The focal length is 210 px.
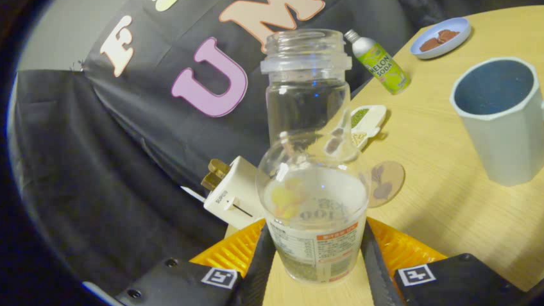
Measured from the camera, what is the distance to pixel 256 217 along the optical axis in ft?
1.246

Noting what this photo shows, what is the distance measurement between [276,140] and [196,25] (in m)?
0.880

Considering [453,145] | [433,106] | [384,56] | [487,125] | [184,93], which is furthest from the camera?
[184,93]

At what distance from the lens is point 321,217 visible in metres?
0.091

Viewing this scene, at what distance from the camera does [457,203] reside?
0.145m

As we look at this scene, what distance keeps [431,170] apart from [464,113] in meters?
0.128

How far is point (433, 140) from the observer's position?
22.7 cm

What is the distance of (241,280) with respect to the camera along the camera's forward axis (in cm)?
7.8

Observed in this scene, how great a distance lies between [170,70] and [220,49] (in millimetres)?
239

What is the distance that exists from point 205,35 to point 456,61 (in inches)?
33.19

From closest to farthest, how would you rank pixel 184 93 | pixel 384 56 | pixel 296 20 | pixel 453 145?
pixel 453 145, pixel 384 56, pixel 296 20, pixel 184 93

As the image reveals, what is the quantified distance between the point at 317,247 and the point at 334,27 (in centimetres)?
82.0

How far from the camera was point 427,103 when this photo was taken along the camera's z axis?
0.286 meters

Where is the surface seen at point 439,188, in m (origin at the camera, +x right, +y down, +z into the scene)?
(0.180, 0.051, 0.175)

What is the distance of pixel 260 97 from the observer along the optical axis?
2.467 ft

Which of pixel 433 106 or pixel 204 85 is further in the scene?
pixel 204 85

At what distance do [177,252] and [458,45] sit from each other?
100.5 cm

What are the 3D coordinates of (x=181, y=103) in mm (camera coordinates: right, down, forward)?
(-382, -216, 785)

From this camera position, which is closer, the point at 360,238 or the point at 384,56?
the point at 360,238

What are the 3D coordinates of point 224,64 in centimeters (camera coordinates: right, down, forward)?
(-19.5, -37.2, 71.9)

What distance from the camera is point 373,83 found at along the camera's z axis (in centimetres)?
53.5

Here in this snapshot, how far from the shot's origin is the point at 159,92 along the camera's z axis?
77.7 centimetres
